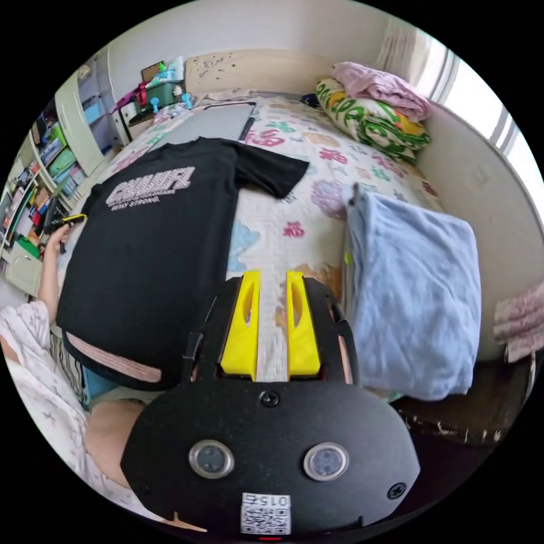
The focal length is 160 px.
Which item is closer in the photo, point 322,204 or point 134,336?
point 134,336

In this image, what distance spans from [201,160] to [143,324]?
78.4cm

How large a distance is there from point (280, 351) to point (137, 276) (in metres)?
0.534

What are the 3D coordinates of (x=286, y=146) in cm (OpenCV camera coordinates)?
(10.8, -79.4, 76.3)

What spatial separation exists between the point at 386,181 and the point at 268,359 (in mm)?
1180

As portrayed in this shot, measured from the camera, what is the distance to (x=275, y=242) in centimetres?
57.1

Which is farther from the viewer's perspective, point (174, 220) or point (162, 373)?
point (174, 220)

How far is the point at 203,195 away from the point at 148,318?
0.502 m

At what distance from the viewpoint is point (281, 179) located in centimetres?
63.6

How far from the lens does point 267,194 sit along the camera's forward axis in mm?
639

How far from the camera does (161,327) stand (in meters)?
0.407

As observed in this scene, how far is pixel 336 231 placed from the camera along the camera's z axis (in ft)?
1.946

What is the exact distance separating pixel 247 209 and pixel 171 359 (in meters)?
0.601

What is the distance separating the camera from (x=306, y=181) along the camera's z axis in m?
0.666

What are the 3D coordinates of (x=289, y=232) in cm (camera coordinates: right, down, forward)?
(7.9, -17.4, 58.6)

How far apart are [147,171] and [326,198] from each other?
979mm

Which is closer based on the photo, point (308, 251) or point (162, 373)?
point (162, 373)

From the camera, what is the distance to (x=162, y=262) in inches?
18.47

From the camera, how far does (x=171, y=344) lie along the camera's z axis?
0.396m

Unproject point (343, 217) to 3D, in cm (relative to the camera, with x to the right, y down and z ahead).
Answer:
(31.7, -25.9, 60.2)

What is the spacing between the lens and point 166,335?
40.2cm
